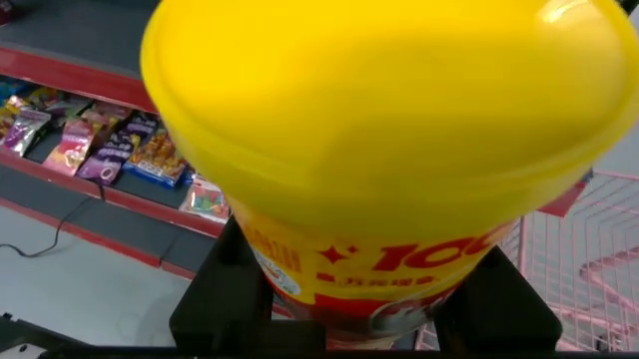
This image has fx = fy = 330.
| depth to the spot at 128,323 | 111.0 cm |
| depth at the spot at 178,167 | 80.9 cm |
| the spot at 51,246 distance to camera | 125.9 cm |
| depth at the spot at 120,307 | 113.5 cm |
